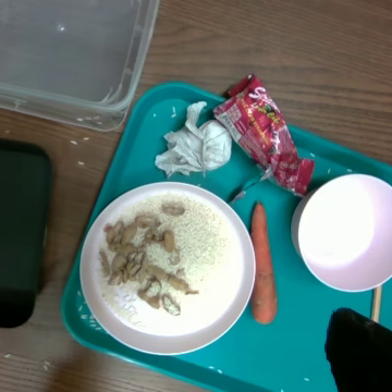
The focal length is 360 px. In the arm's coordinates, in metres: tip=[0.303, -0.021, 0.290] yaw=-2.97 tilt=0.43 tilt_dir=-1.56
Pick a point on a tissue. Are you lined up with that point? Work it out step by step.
Tissue: pixel (192, 147)
Going straight down, the gripper lands at: (139, 218)
Offset right in the image ≈ 0.053 m
Offset up in the image ≈ 0.075 m
Image right, in the arm's axes = (cos(yaw), sin(yaw)) = (cos(-2.97), sin(-2.97)) = (-0.985, -0.171)
Image up, in the arm's axes = (-sin(yaw), cos(yaw)) = (0.171, -0.985)
Move = offset right × image right + offset up × image up = 0.053 × (-0.985, -0.171) + 0.075 × (0.171, -0.985) = (-0.039, -0.083) m
New position = tip + move = (0.303, -0.021) + (-0.039, -0.083) = (0.264, -0.104) m
Distance to move = √((-0.039)² + (-0.083)²) = 0.092 m
Lined up (within 0.02 m)? 0.092 ≥ 0.02, so no
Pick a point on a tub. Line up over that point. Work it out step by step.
Tub: pixel (8, 55)
Going straight down, the gripper lands at: (139, 218)
Offset right in the image ≈ -0.142 m
Offset up in the image ≈ 0.173 m
Image right, in the arm's axes = (cos(yaw), sin(yaw)) = (cos(-2.97), sin(-2.97)) = (-0.985, -0.171)
Image up, in the arm's axes = (-sin(yaw), cos(yaw)) = (0.171, -0.985)
Move = offset right × image right + offset up × image up = -0.142 × (-0.985, -0.171) + 0.173 × (0.171, -0.985) = (0.169, -0.146) m
New position = tip + move = (0.303, -0.021) + (0.169, -0.146) = (0.472, -0.167) m
Distance to move = √(0.169² + (-0.146)²) = 0.223 m
Lined up to begin with (within 0.02 m)? 0.223 ≥ 0.02, so no
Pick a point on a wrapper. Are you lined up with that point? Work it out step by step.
Wrapper: pixel (262, 135)
Going straight down, the gripper lands at: (139, 218)
Offset right in the image ≈ 0.126 m
Offset up in the image ≈ 0.089 m
Image right, in the arm's axes = (cos(yaw), sin(yaw)) = (cos(-2.97), sin(-2.97)) = (-0.985, -0.171)
Image up, in the arm's axes = (-sin(yaw), cos(yaw)) = (0.171, -0.985)
Move = offset right × image right + offset up × image up = 0.126 × (-0.985, -0.171) + 0.089 × (0.171, -0.985) = (-0.109, -0.109) m
New position = tip + move = (0.303, -0.021) + (-0.109, -0.109) = (0.194, -0.130) m
Distance to move = √((-0.109)² + (-0.109)²) = 0.154 m
Lined up (within 0.02 m)? 0.154 ≥ 0.02, so no
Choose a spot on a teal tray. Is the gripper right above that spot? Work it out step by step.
Teal tray: pixel (311, 328)
Going straight down, the gripper lands at: (139, 218)
Offset right in the image ≈ 0.201 m
Offset up in the image ≈ -0.127 m
Image right, in the arm's axes = (cos(yaw), sin(yaw)) = (cos(-2.97), sin(-2.97)) = (-0.985, -0.171)
Image up, in the arm's axes = (-sin(yaw), cos(yaw)) = (0.171, -0.985)
Move = offset right × image right + offset up × image up = 0.201 × (-0.985, -0.171) + (-0.127) × (0.171, -0.985) = (-0.220, 0.091) m
New position = tip + move = (0.303, -0.021) + (-0.220, 0.091) = (0.083, 0.070) m
Distance to move = √((-0.220)² + 0.091²) = 0.238 m
Lined up (within 0.02 m)? 0.238 ≥ 0.02, so no
